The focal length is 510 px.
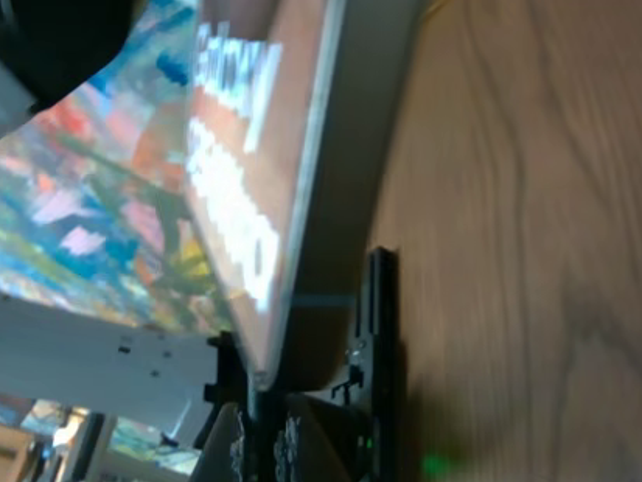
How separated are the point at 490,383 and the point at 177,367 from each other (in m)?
0.22

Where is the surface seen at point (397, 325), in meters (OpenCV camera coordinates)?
(0.070, 0.080, 0.488)

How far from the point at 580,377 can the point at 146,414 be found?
0.900ft

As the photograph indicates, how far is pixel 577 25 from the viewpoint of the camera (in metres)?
0.46

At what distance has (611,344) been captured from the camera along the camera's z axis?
1.037 ft

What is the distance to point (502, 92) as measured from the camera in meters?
0.51

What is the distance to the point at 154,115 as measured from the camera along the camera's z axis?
2.906 ft

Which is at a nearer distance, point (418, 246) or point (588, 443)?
point (588, 443)

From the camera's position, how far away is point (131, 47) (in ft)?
2.58

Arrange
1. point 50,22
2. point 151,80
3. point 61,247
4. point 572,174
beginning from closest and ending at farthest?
point 50,22 → point 572,174 → point 151,80 → point 61,247

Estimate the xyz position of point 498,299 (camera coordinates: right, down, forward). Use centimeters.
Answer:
(13.2, 4.4, 40.2)

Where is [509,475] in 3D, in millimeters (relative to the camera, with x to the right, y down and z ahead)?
(117, 148, 332)

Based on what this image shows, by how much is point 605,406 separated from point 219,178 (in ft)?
0.98

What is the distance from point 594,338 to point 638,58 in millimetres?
206

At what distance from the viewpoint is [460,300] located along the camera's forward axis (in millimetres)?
432

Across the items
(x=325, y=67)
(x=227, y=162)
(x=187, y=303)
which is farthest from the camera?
(x=187, y=303)

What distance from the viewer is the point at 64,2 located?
18.1 centimetres

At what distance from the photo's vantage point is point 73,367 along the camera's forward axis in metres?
0.31

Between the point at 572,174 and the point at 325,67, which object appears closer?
the point at 325,67

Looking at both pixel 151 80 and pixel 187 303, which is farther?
pixel 187 303

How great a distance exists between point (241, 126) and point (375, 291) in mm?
446

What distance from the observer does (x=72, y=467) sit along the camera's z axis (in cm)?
123.3

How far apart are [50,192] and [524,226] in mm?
1013
